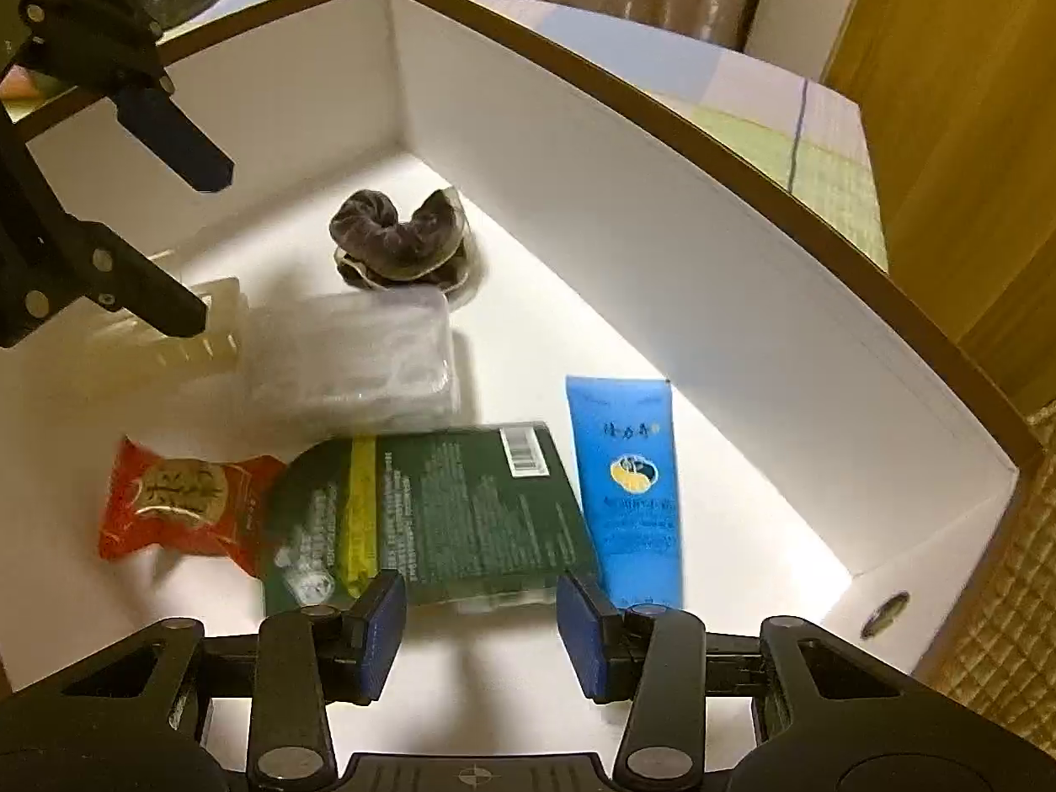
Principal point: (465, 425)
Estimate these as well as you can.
Q1. Write the position of the blue tube relative to the camera as x, y, z, in cm, using the axes x forward, y right, z down.
A1. (24.9, 6.0, -0.5)

Q2. Determine the 3D coordinates of the green pack in the camera frame, defined as x forward, y right, z down, and express them in cm.
A2. (21.3, 0.0, 2.7)

